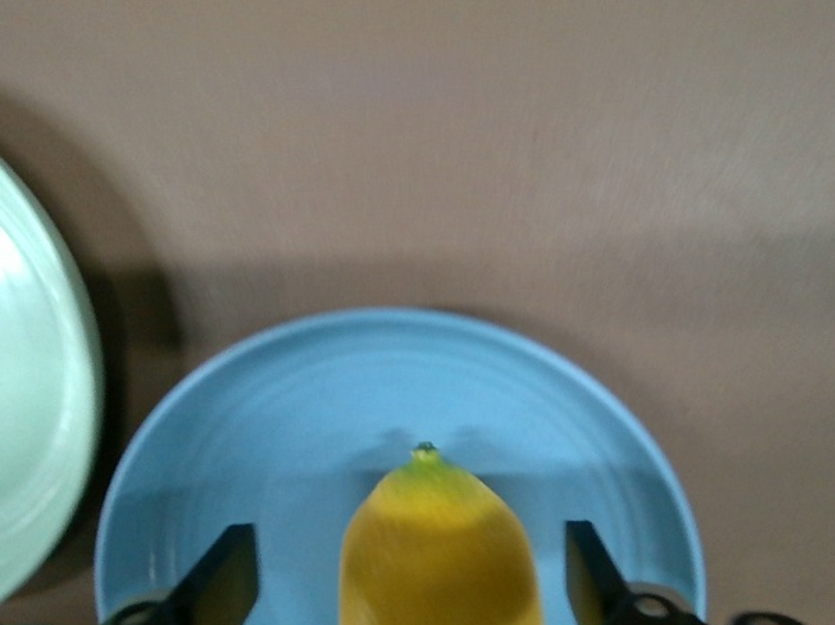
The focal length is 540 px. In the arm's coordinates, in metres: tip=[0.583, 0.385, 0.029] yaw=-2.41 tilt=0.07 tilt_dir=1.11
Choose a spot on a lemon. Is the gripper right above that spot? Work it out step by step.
Lemon: pixel (438, 570)
Going straight down, the gripper lands at: (412, 531)
Gap right in the image ≈ 0.009 m
Gap up in the image ≈ 0.000 m
Image right, in the arm's axes = (cos(yaw), sin(yaw)) = (cos(-2.41), sin(-2.41)) = (-0.744, -0.668)
Image up, in the arm's axes = (-sin(yaw), cos(yaw)) = (0.668, -0.744)
Move = gap right × image right + gap up × image up = 0.009 × (-0.744, -0.668) + 0.000 × (0.668, -0.744) = (-0.007, -0.006) m
New position = tip + move = (0.583, 0.385) + (-0.007, -0.006) = (0.576, 0.379) m
Distance to move = √((-0.007)² + (-0.006)²) = 0.009 m
Lined up (within 0.02 m)? 0.009 < 0.02, so yes
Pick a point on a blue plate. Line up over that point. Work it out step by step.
Blue plate: pixel (278, 417)
Going straight down, the gripper lands at: (412, 531)
Gap right in the image ≈ -0.052 m
Gap up in the image ≈ 0.026 m
Image right, in the arm's axes = (cos(yaw), sin(yaw)) = (cos(-2.41), sin(-2.41)) = (-0.744, -0.668)
Image up, in the arm's axes = (-sin(yaw), cos(yaw)) = (0.668, -0.744)
Move = gap right × image right + gap up × image up = -0.052 × (-0.744, -0.668) + 0.026 × (0.668, -0.744) = (0.056, 0.015) m
New position = tip + move = (0.583, 0.385) + (0.056, 0.015) = (0.639, 0.400) m
Distance to move = √(0.056² + 0.015²) = 0.058 m
Lined up before the move (within 0.02 m)? 0.058 ≥ 0.02, so no
